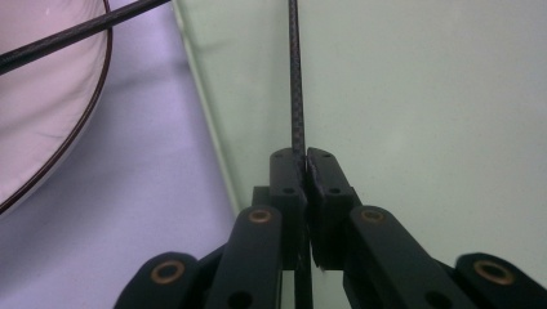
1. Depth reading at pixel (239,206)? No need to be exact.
Approximately 13 cm.
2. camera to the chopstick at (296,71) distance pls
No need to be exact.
Looks like 12 cm.
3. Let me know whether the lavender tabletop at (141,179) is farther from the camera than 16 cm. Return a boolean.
false
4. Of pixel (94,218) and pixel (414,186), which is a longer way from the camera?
Pixel (414,186) lies farther out.
